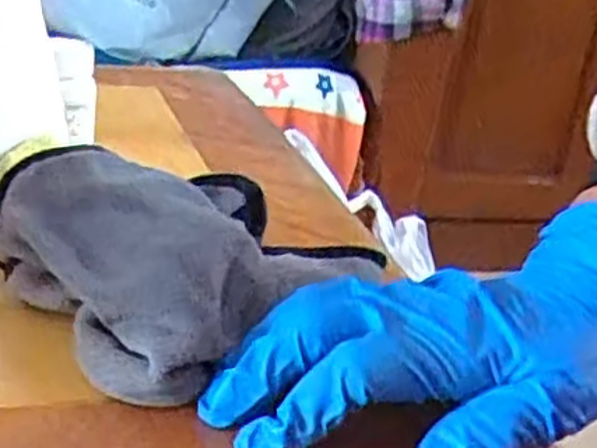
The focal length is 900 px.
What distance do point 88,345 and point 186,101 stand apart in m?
0.417

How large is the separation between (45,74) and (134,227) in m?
0.211

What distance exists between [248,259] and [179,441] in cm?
9.3

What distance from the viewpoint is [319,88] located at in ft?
4.110

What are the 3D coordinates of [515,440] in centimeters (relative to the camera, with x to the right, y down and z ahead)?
(7.3, 7.4, 31.7)

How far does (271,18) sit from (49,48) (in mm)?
775

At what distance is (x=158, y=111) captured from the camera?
0.686 m

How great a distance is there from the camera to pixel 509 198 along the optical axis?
5.484 ft

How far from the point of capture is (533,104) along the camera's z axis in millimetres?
1598

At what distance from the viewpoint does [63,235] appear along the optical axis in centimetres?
38.0

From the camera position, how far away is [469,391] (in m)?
0.331

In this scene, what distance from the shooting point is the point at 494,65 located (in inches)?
59.31

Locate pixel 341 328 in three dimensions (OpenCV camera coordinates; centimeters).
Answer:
(1.5, 3.8, 33.4)

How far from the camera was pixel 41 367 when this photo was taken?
0.357m

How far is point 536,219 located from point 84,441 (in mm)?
1495

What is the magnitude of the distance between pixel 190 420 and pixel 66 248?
3.63 inches

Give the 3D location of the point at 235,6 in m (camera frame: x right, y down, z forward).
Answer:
(-0.087, -0.293, 1.236)

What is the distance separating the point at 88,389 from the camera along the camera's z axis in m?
0.346
